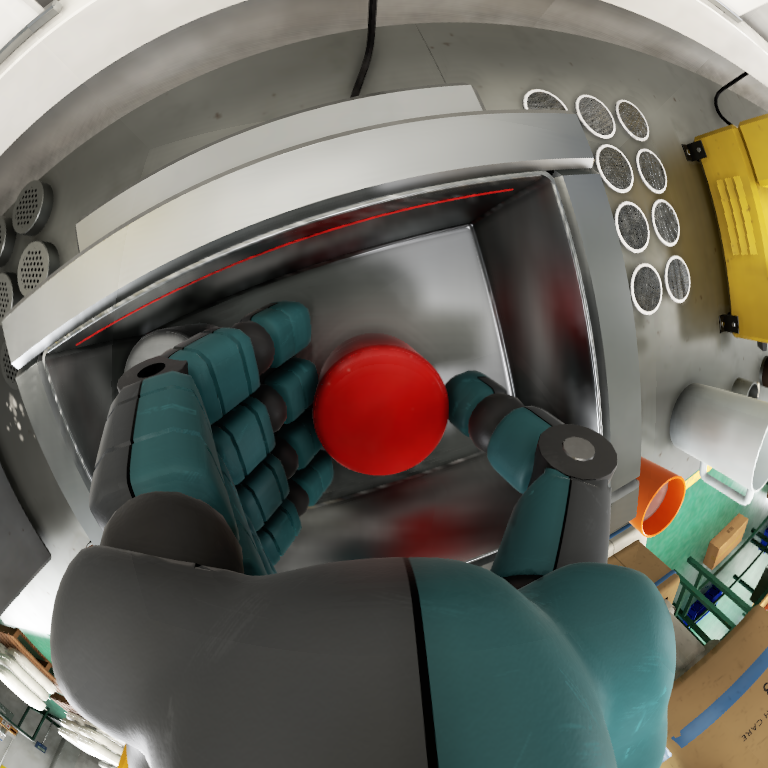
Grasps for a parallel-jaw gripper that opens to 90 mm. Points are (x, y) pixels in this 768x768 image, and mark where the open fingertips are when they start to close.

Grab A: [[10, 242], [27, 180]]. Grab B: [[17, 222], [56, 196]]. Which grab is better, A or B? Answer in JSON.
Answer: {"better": "B", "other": "slips"}

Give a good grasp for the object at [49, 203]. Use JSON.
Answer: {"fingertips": [[26, 242], [47, 176]]}

